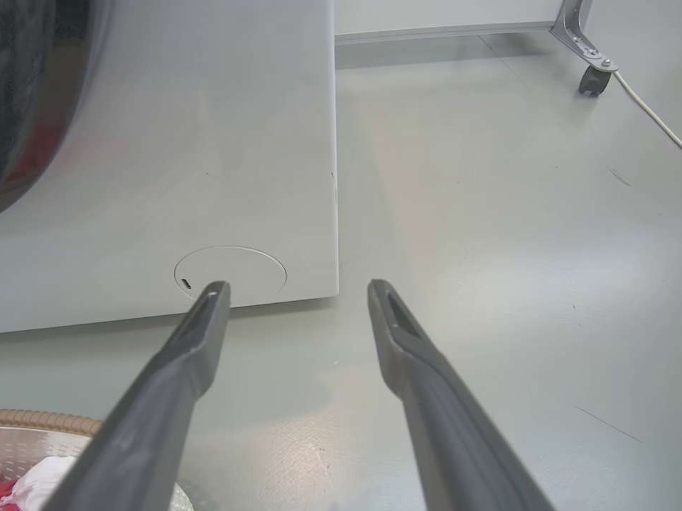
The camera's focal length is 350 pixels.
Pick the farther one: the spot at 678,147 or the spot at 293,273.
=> spot at 678,147
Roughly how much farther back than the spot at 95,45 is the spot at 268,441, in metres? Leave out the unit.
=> 0.154
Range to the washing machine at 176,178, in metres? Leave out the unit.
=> 0.256
